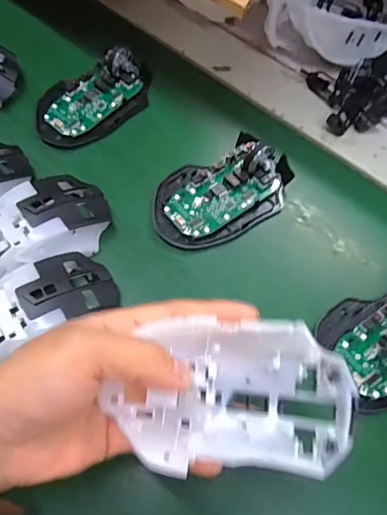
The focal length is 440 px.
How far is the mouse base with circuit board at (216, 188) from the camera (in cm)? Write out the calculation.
Endpoints: (157, 233), (286, 157)
Physical size ≈ 11.5 cm
Size in pixels = √((286 - 157)² + (233 - 157)²) = 150 px
Distance from the camera = focal length × physical size / size in pixels = 440 × 11.5 / 150 = 33.7 cm
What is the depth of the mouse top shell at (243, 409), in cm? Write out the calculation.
Endpoints: (98, 399), (356, 402)
Physical size ≈ 12.1 cm
Size in pixels = √((356 - 98)² + (402 - 399)²) = 258 px
Distance from the camera = focal length × physical size / size in pixels = 440 × 12.1 / 258 = 20.6 cm
